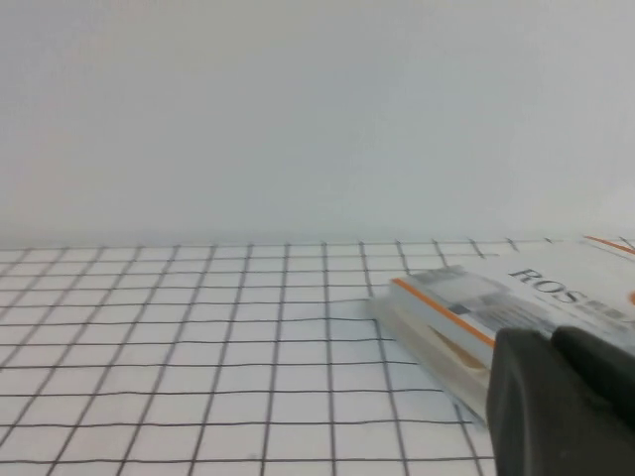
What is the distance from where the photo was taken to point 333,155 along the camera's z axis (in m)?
0.716

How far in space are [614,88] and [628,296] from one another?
28.0cm

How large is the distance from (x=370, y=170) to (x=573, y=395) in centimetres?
64.9

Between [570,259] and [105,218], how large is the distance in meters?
0.536

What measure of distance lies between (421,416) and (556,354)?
35.7 cm

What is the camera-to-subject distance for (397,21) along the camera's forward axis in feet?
2.143

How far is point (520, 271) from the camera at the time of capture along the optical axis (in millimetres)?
584

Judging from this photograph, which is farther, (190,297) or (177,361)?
(190,297)

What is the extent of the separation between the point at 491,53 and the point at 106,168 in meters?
0.461

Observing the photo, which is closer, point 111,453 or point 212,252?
point 111,453

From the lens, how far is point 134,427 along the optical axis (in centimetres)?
43.8

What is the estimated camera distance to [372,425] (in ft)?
1.417

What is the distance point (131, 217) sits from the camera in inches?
29.48

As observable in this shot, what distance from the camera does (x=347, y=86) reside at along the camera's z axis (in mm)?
681

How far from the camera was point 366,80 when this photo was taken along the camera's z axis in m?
0.678

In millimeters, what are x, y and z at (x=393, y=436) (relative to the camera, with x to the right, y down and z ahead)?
(57, 133, 420)

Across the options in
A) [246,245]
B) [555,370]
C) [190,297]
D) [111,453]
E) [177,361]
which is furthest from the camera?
[246,245]

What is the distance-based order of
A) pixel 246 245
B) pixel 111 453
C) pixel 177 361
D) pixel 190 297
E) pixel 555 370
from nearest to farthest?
1. pixel 555 370
2. pixel 111 453
3. pixel 177 361
4. pixel 190 297
5. pixel 246 245

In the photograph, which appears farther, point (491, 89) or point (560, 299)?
point (491, 89)

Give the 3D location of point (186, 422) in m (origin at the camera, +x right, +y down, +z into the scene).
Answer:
(-0.091, 0.129, 0.441)

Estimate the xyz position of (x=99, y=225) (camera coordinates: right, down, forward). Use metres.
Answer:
(-0.263, -0.026, 0.753)

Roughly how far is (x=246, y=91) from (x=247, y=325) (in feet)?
0.897

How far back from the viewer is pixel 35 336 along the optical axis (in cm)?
56.9
